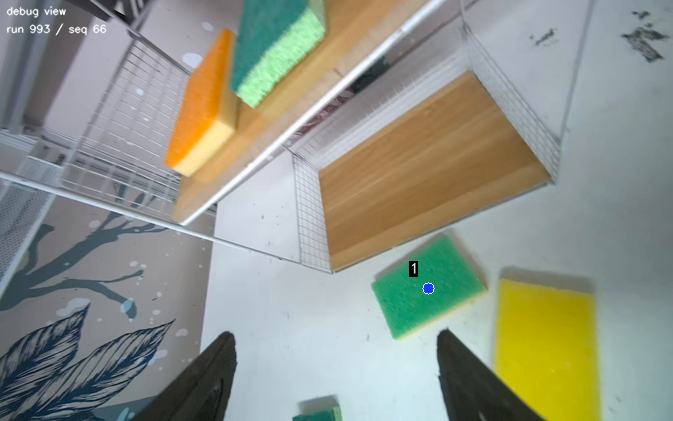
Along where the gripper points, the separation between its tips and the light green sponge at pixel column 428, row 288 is 14.4 cm.
